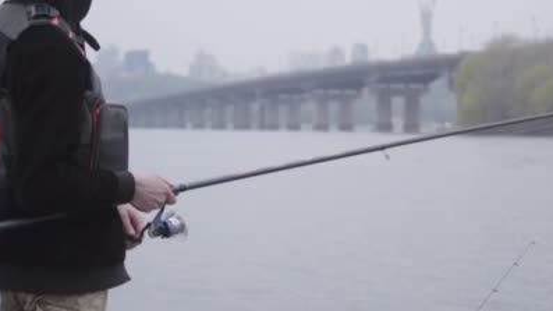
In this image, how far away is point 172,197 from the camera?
9.99 ft

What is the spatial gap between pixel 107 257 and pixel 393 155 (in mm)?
37226

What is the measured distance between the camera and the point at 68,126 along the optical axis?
272 centimetres

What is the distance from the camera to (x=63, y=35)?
2734 mm

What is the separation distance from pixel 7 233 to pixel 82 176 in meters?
0.30

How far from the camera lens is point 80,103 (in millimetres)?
2748

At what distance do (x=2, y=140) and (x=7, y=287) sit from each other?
0.43 metres

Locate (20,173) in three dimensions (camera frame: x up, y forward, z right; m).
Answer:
(-0.05, 2.73, -0.67)

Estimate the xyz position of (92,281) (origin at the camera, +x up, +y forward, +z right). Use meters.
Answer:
(-0.35, 2.90, -0.51)

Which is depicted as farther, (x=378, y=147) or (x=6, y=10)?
(x=378, y=147)

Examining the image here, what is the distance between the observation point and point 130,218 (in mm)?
3121

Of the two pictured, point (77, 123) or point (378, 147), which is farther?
point (378, 147)

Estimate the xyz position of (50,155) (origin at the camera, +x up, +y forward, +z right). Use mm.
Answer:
(0, 2707, -585)

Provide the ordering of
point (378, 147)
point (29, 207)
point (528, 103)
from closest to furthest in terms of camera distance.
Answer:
point (29, 207), point (378, 147), point (528, 103)

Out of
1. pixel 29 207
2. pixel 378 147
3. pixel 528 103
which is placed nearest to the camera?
pixel 29 207

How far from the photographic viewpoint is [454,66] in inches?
2992

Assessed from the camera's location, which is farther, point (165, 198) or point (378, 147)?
point (378, 147)

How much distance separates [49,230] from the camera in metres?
2.87

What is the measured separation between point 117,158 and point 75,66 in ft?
1.02

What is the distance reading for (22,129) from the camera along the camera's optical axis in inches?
106

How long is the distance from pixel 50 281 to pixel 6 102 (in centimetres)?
51

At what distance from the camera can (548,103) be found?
49.8 m

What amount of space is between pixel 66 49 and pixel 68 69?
0.18 ft
